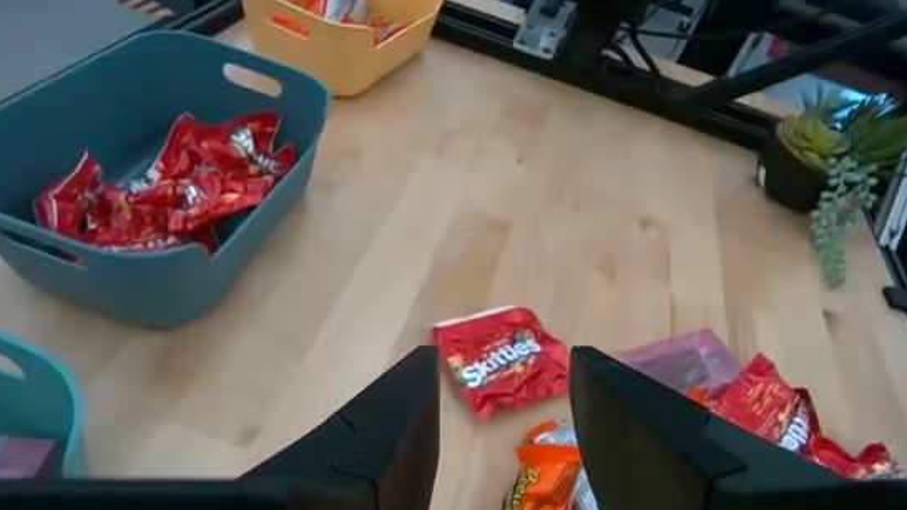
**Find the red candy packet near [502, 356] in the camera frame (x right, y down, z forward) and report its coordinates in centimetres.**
(2.4, 5.0, 34.3)

